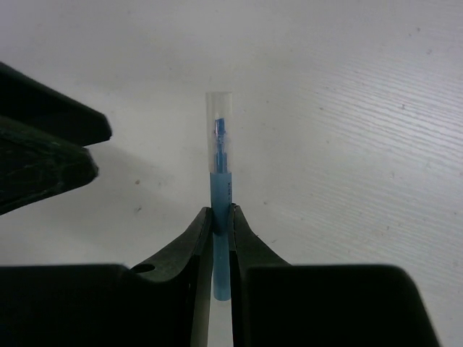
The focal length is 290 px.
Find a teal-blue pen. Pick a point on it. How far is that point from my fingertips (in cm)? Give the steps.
Where the fingertips would meet: pixel (222, 212), depth ≈ 14.9 cm
Teal-blue pen: pixel (218, 100), depth ≈ 25.5 cm
Forward = object depth - fingertip depth = 25.5 - 14.9 = 10.6 cm
Right of the fingertips ≈ -0.8 cm
Down from the fingertips ≈ -8.6 cm
Distance = sqrt(forward^2 + right^2 + down^2) = sqrt(10.6^2 + (-0.8)^2 + (-8.6)^2) = 13.7 cm
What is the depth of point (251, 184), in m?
0.248
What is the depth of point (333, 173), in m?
0.228
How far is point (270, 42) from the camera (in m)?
0.244
